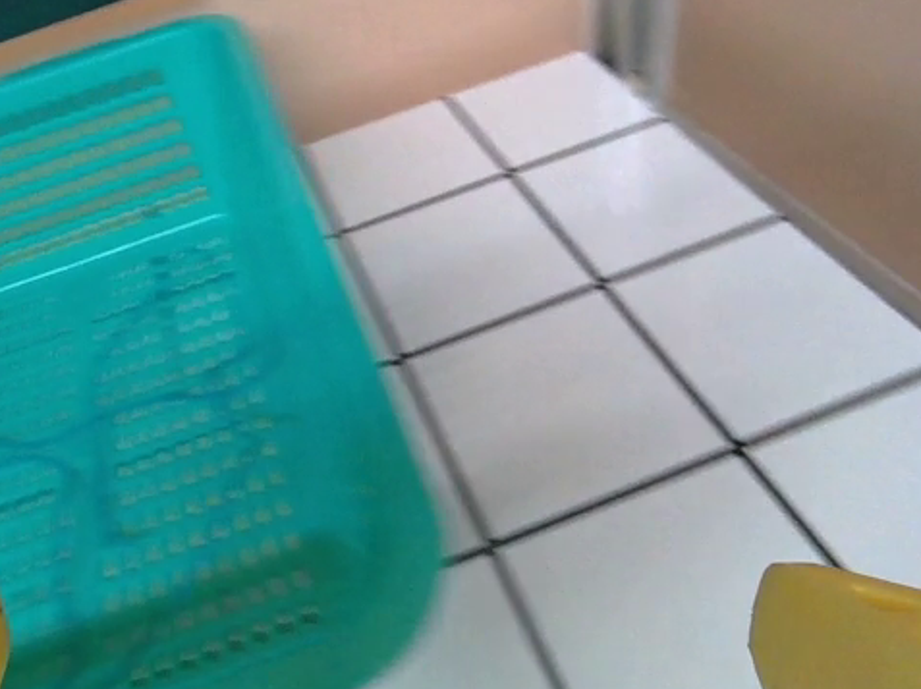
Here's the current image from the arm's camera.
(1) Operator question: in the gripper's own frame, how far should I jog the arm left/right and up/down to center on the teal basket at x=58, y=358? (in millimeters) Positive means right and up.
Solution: -157, -114
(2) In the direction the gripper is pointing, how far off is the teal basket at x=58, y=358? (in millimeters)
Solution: 272
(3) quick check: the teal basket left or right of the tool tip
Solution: left
